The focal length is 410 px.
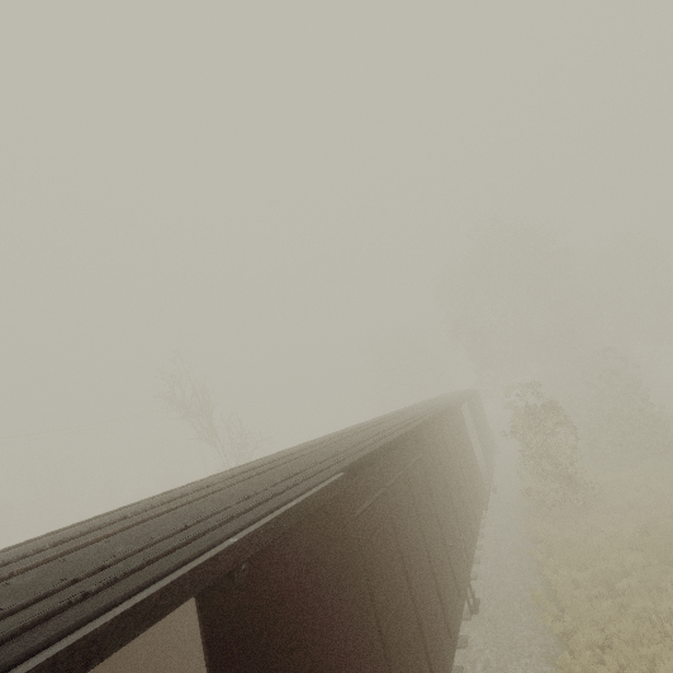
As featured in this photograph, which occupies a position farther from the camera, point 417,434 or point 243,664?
point 417,434

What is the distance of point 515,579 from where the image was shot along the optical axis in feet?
37.5

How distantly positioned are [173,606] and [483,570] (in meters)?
12.3

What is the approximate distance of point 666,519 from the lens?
503 inches

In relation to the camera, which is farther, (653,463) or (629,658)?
(653,463)

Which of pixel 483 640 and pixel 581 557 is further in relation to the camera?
pixel 581 557

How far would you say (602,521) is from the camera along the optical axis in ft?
44.8

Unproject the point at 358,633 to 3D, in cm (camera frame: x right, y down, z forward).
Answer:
(23, 311, 427)

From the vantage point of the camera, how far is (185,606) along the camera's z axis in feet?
20.9

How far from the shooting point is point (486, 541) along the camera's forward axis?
14.1m

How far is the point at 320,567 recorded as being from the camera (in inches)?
158

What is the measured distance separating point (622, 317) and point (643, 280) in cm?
435

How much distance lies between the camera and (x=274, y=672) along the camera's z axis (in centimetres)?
305

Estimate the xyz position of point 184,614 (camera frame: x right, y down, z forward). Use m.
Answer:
(-2.35, 4.30, 6.32)

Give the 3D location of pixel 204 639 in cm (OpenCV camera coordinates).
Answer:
(-84, 193, 260)

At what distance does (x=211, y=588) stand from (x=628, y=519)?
16034mm

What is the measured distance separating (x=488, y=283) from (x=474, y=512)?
90.1 feet

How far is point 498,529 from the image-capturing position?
15.2 metres

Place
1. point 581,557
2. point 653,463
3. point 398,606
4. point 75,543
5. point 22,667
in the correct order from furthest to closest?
point 653,463
point 581,557
point 398,606
point 75,543
point 22,667

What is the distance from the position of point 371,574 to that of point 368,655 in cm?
83

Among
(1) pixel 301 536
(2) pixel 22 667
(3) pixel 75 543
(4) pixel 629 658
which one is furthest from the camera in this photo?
(4) pixel 629 658

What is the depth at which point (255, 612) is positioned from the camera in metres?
3.06
